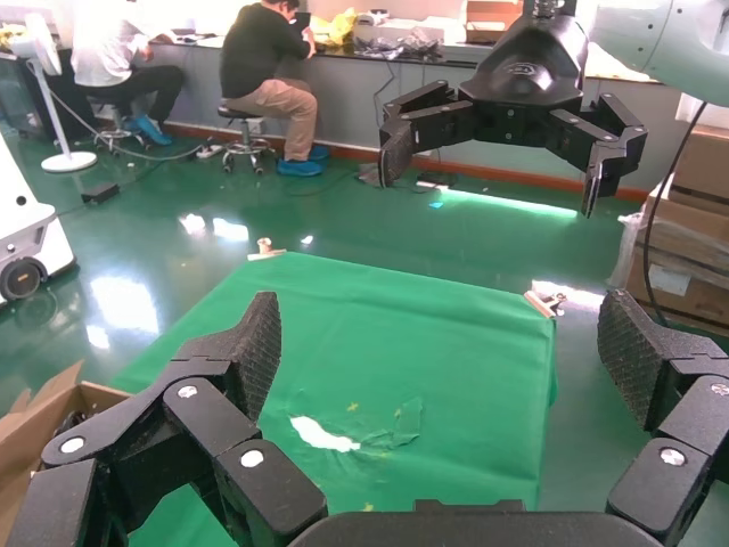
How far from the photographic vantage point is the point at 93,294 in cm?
236.9

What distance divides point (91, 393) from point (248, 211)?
2.46 m

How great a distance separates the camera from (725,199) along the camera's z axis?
159.6 centimetres

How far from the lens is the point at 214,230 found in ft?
9.40

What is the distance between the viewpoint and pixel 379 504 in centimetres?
54.9

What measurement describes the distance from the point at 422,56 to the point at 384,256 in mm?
1456

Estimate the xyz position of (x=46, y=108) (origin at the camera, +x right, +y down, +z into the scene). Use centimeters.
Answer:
(-240.7, -125.2, 399.7)

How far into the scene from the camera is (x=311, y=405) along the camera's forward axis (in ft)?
2.21

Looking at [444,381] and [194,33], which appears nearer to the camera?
[444,381]

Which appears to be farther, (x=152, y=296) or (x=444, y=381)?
(x=152, y=296)

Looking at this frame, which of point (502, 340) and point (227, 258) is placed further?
point (227, 258)

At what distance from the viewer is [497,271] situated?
235.6 cm

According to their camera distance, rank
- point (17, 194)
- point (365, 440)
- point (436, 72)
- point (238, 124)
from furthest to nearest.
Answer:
point (238, 124), point (436, 72), point (17, 194), point (365, 440)

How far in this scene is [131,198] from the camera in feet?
10.61

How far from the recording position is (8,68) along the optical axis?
3962 millimetres

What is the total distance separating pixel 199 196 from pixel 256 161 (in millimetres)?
570

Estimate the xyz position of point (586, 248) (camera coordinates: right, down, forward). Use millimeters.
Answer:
(1159, -128, 2491)

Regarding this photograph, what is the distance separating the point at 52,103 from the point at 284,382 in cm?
409.2

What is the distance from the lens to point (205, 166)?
3650mm

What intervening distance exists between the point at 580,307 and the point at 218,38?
3.19m

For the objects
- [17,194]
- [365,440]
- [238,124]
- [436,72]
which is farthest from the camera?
[238,124]

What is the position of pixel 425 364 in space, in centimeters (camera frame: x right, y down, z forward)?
(9.2, 13.5, 73.0)

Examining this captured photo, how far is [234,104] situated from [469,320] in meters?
2.96
